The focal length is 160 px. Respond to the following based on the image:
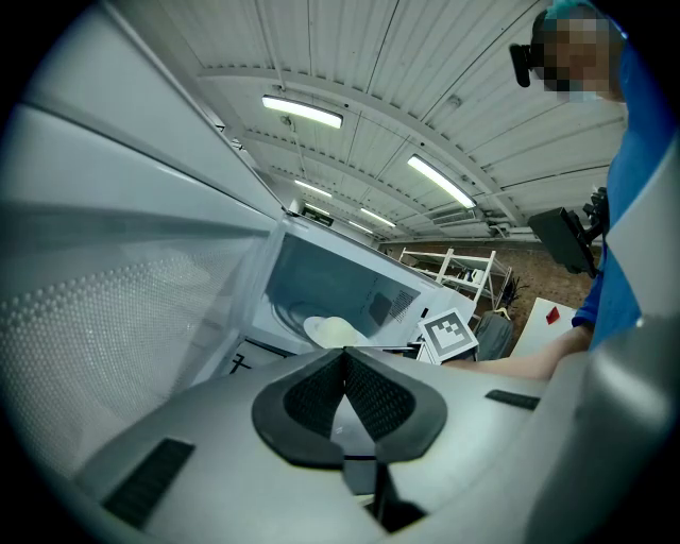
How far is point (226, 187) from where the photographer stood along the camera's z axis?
0.254ft

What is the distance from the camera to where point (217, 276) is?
124 millimetres

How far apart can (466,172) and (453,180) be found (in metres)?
0.607

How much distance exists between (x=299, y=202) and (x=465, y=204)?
14.386 feet

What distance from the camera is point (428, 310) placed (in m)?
0.311

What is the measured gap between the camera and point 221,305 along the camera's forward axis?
147 mm

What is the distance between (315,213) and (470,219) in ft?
13.546

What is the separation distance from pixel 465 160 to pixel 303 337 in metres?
2.800

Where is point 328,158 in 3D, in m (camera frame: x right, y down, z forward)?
(-0.287, -2.703, 3.350)

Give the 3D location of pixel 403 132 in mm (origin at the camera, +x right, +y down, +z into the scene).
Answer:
(917, -2049, 1810)

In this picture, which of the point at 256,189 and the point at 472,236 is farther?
the point at 472,236

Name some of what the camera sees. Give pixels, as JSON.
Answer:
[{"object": "dish", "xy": [336, 330]}]

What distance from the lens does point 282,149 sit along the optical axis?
3.304 meters

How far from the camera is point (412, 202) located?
12.117 ft

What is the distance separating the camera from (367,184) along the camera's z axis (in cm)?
367.8

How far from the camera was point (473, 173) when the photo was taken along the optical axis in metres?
1.656

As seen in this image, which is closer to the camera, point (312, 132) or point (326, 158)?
point (312, 132)

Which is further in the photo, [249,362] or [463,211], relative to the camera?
[463,211]
